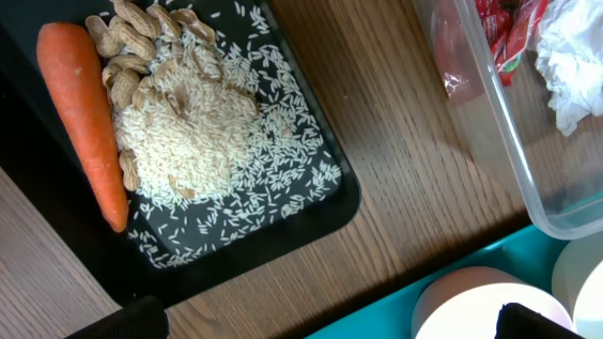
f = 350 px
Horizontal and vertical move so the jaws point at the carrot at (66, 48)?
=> Move the gripper 15.2 cm to the left and 6.0 cm up.
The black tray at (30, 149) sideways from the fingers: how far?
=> Probably 19.7 cm to the left.
